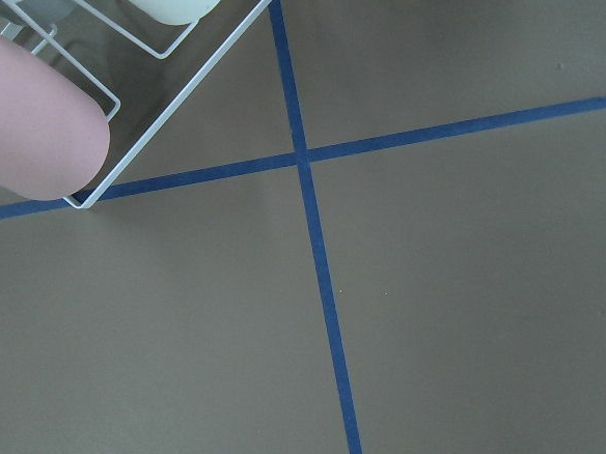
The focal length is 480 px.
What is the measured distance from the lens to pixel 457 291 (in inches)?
14.94

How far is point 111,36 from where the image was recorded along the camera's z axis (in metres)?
0.371

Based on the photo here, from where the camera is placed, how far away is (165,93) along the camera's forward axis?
373 millimetres

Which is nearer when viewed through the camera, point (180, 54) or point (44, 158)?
point (44, 158)

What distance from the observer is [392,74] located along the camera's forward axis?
373 millimetres

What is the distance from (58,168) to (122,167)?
0.086 metres

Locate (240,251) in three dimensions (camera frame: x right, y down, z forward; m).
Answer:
(-0.049, 0.019, 0.378)

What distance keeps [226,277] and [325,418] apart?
136 mm

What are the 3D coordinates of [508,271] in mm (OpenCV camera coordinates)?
(161, 34, 379)

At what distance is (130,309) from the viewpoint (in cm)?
38.0

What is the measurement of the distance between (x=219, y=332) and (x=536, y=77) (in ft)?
1.039

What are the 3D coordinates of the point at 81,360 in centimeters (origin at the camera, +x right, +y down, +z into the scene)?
(-17.6, 10.6, 38.1)

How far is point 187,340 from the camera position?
381mm

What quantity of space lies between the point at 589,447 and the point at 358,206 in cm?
26.6

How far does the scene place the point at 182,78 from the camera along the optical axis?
1.222 feet

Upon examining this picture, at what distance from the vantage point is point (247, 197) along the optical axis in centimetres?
37.7

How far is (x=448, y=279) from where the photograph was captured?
1.244 ft

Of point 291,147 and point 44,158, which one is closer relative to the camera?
point 44,158

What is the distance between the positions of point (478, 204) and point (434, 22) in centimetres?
14.5

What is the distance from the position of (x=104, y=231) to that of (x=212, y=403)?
0.527 feet

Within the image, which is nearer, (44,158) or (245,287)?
(44,158)
